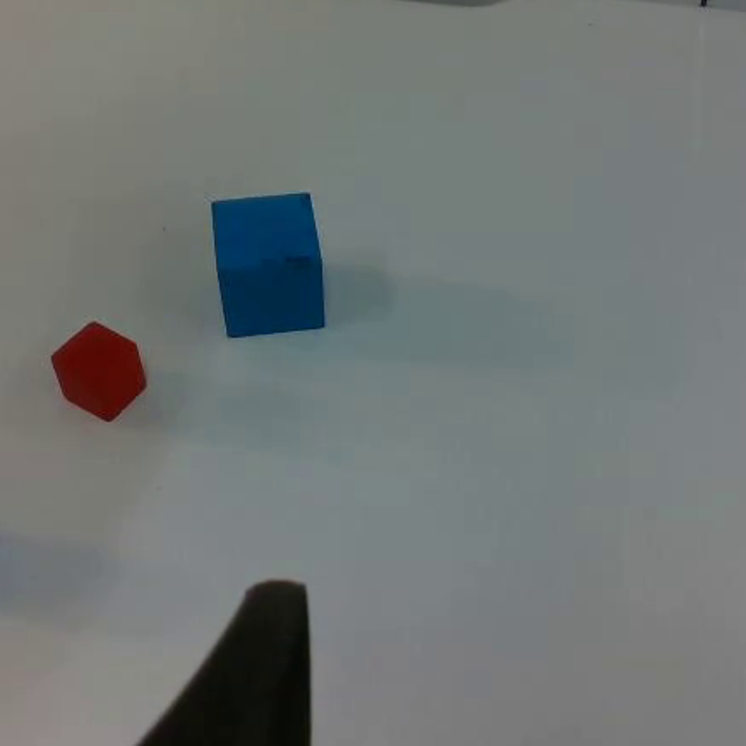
1. Turned upside down by a half turn, would the image show the red block @ <98, 366> in its left half?
no
2. Suppose the blue cube @ <264, 237> and the red block @ <98, 366> switched positions. On which side of the red block @ <98, 366> would the blue cube @ <264, 237> then be, right or left?
left
